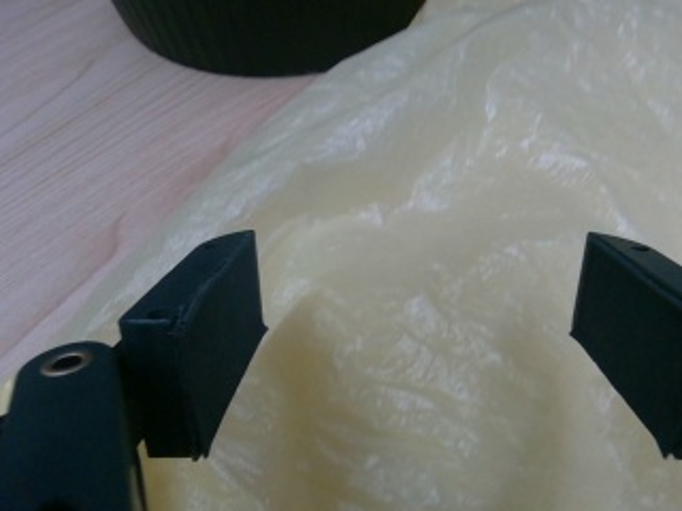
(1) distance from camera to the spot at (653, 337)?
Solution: 7.6cm.
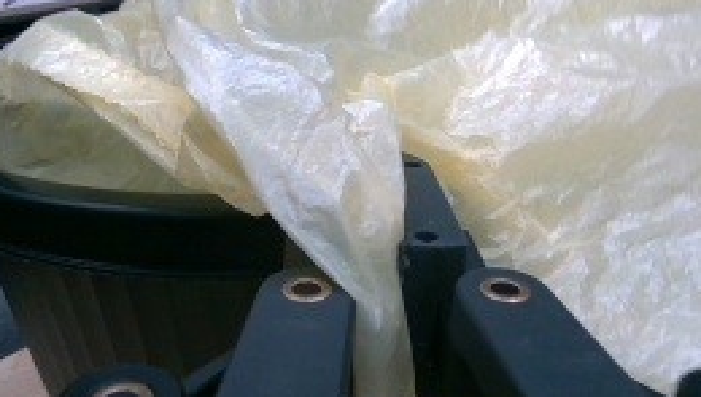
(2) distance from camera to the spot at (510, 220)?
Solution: 14.4cm.
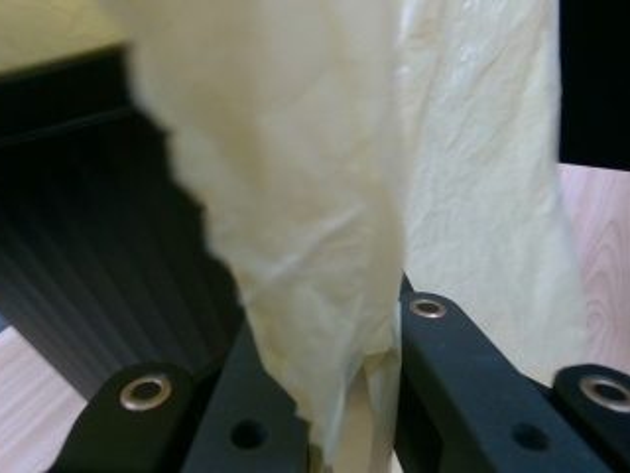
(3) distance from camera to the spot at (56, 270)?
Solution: 14.6cm.
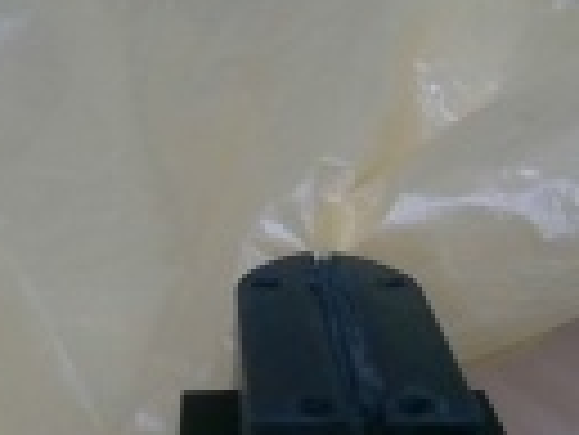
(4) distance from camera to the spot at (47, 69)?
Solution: 23.7cm.
